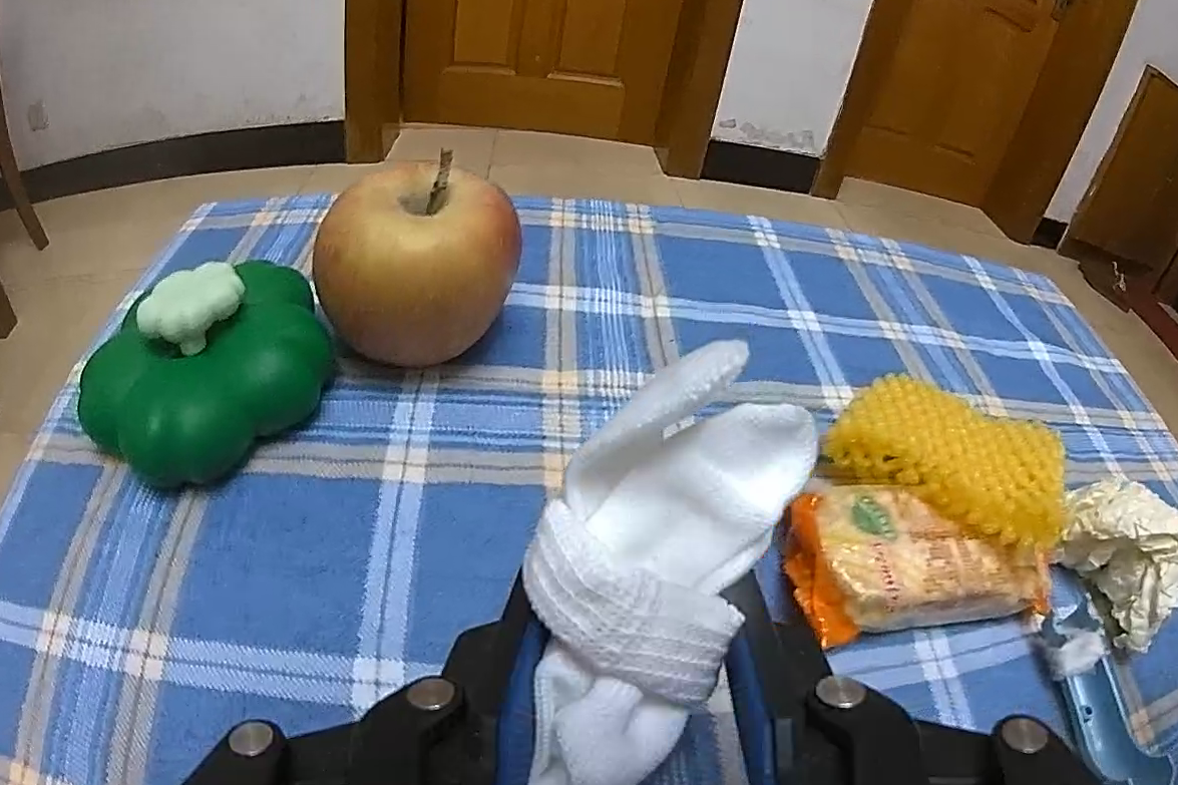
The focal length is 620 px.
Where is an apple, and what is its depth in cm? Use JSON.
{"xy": [414, 261], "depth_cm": 16.4}
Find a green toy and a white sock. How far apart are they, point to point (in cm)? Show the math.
Green toy: pixel (180, 414), depth ~ 13.8 cm
White sock: pixel (660, 518), depth ~ 10.3 cm
Gap across the image ~ 13.5 cm
Depth gap = 13.8 - 10.3 = 3.5 cm
Straight-line distance = sqrt(gap across the image**2 + depth gap**2) = sqrt(13.5**2 + 3.5**2) = 13.9 cm
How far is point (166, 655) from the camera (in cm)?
11.3
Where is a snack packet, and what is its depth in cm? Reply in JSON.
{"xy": [871, 559], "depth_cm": 15.1}
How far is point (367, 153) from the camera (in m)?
1.442
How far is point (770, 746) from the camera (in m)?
0.071
